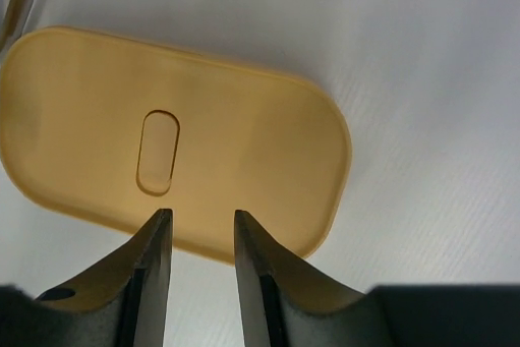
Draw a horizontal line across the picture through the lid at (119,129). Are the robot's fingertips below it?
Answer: Yes.
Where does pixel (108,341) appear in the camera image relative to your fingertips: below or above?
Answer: Below.
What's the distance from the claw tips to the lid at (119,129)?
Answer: 8.1 cm.
